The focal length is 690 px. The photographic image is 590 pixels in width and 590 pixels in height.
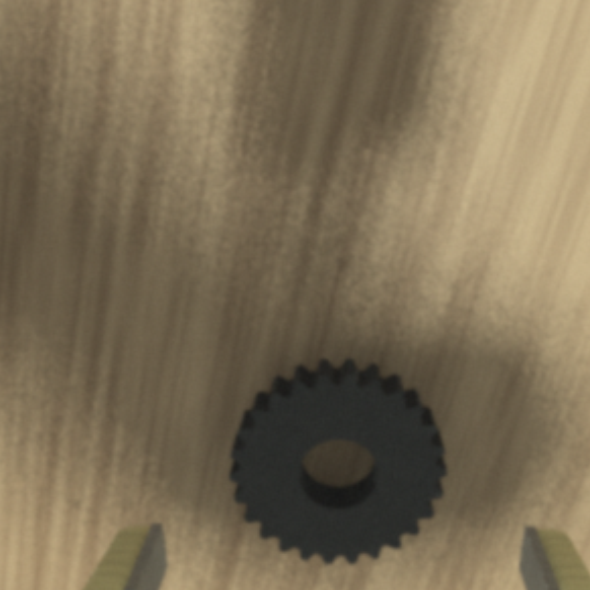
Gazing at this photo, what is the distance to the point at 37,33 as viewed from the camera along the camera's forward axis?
12.1cm

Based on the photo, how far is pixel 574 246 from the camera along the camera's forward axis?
125 mm

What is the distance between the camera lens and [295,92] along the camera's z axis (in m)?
0.121

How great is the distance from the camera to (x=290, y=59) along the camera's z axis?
0.392ft

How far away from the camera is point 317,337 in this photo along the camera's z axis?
132mm

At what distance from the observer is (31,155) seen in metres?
0.126

